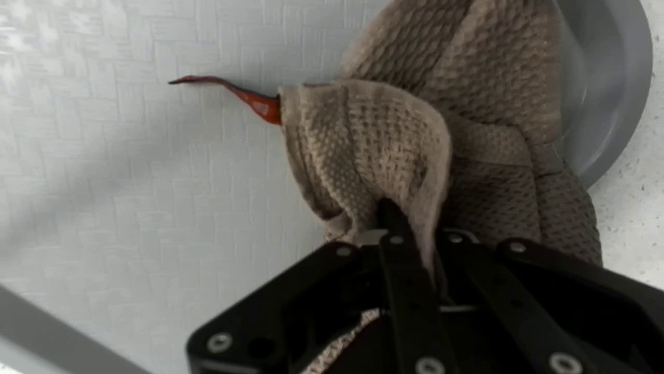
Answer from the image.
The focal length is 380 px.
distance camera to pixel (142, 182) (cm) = 16.4
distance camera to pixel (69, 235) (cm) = 16.8
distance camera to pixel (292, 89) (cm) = 14.9
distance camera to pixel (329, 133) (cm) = 14.7
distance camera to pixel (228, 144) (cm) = 16.4
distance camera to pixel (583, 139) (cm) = 18.5
